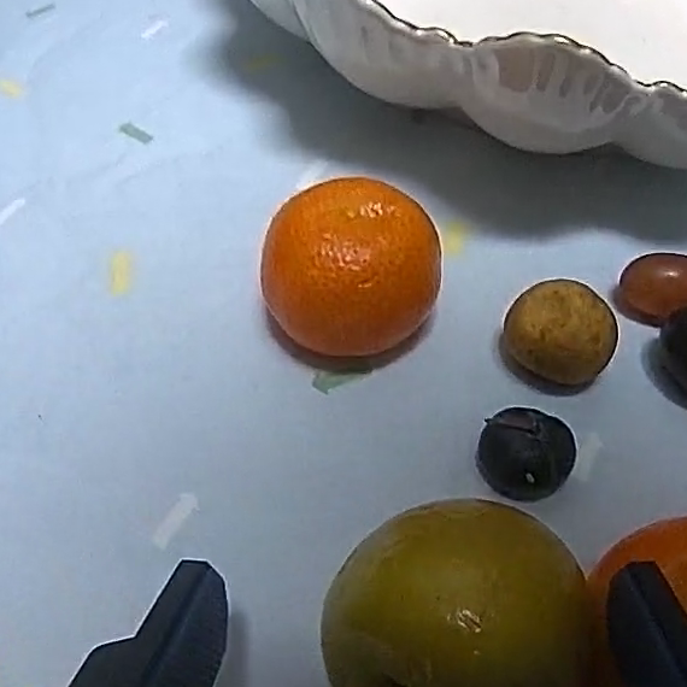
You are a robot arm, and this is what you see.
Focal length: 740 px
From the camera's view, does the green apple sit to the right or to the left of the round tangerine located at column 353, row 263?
right
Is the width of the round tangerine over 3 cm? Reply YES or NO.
YES
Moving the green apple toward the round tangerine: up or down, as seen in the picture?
up
